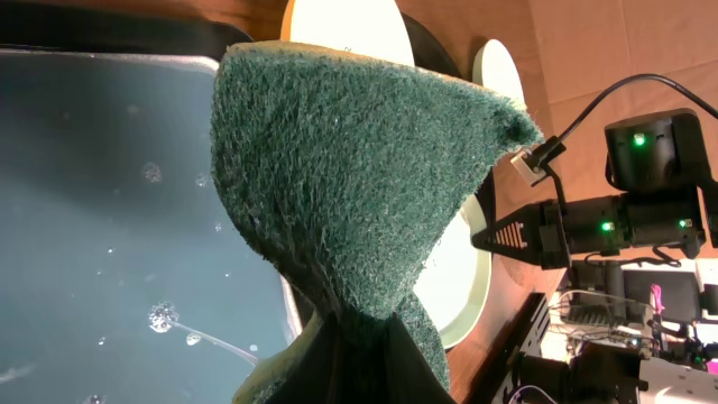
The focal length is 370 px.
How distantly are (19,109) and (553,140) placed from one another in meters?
0.415

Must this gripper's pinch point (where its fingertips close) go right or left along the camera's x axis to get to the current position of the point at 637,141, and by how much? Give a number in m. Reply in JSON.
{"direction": "right", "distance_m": 0.244}

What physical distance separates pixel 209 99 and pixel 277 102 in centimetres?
17.9

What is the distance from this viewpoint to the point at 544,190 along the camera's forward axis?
0.708 m

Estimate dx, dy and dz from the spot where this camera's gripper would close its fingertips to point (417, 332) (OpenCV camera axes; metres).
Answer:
(0.016, 0.002, 0.006)

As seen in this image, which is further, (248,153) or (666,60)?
(666,60)

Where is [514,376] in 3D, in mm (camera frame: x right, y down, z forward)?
(210, 240, 499)

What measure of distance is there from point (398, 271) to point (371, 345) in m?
0.018

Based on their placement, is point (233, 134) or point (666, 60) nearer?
point (233, 134)

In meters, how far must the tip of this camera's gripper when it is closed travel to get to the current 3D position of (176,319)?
0.155

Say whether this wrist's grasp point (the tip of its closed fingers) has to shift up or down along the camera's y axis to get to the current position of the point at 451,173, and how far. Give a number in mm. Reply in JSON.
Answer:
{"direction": "up", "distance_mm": 40}

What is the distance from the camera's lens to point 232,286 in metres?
0.232

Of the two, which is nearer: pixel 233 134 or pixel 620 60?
pixel 233 134

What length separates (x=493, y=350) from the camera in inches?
20.16

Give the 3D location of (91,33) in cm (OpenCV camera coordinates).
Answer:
(-13.2, -8.3, 17.6)

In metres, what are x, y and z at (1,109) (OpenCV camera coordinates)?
(-0.159, -0.041, 0.159)

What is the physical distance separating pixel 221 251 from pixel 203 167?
2.11 inches

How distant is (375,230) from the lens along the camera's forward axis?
0.080 metres

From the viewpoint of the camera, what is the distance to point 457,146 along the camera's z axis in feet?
0.272

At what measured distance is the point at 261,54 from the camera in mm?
75

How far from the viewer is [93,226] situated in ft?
0.592

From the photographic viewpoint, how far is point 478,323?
48.4 cm

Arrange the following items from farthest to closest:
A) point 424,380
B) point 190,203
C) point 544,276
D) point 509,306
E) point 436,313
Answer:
point 544,276 > point 509,306 > point 436,313 > point 190,203 > point 424,380

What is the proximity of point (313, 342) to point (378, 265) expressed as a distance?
0.070 ft

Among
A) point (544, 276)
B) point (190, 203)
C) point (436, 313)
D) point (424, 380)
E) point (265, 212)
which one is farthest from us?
point (544, 276)

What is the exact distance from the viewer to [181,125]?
0.216 metres

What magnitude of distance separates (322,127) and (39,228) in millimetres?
168
